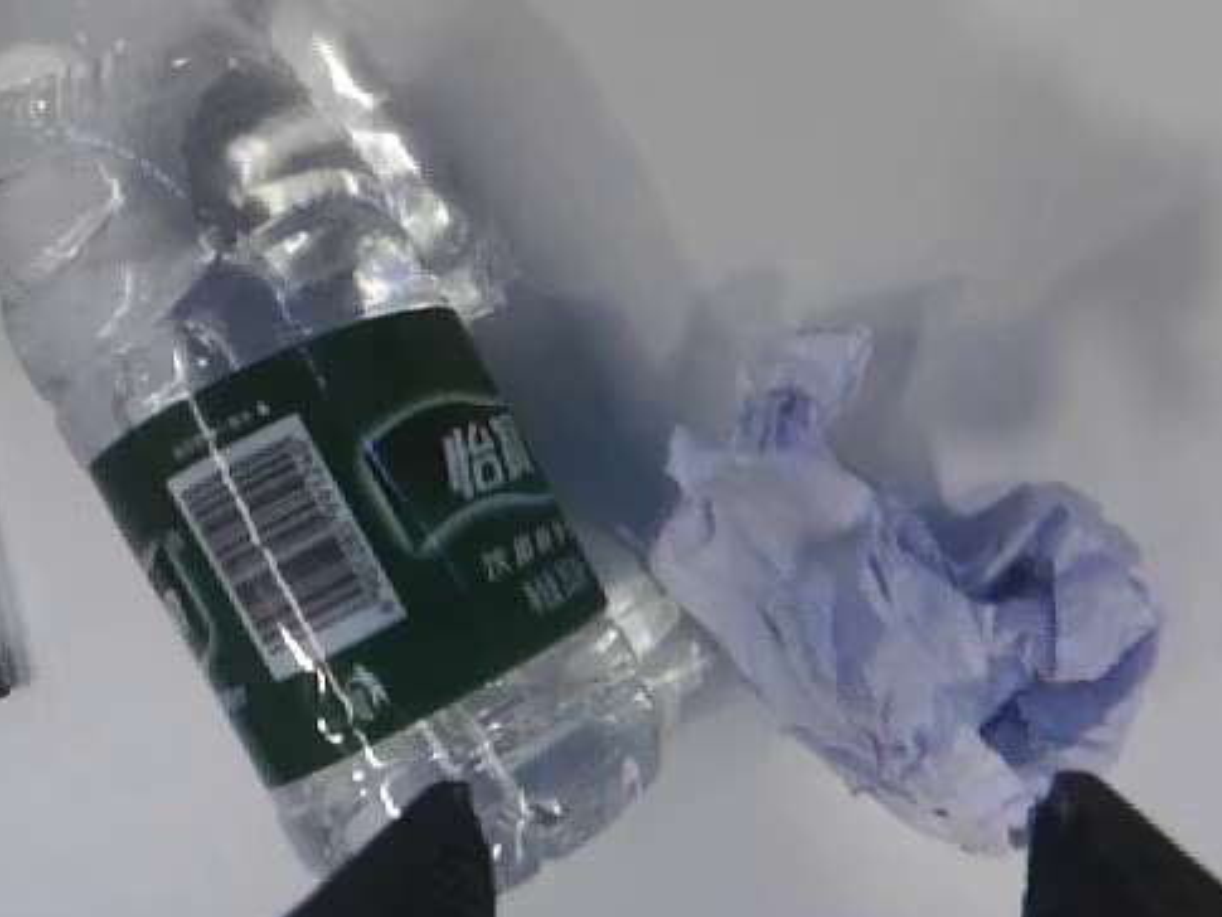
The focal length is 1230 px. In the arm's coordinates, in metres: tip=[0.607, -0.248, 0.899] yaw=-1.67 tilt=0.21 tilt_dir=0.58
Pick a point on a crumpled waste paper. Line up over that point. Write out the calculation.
Crumpled waste paper: pixel (920, 628)
Spot straight below the gripper: (784, 666)
Offset right in the image ≈ 0.018 m
Offset up in the image ≈ 0.005 m
Image right, in the arm's axes = (cos(yaw), sin(yaw)) = (cos(-1.67), sin(-1.67)) = (-0.099, -0.995)
Image up, in the arm's axes = (-sin(yaw), cos(yaw)) = (0.995, -0.099)
Move = offset right × image right + offset up × image up = 0.018 × (-0.099, -0.995) + 0.005 × (0.995, -0.099) = (0.003, -0.018) m
Target = tip + move = (0.607, -0.248) + (0.003, -0.018) = (0.610, -0.266) m
Length of the move = √(0.003² + (-0.018)²) = 0.018 m
Lined up to begin with (within 0.02 m)? 0.018 < 0.02, so yes
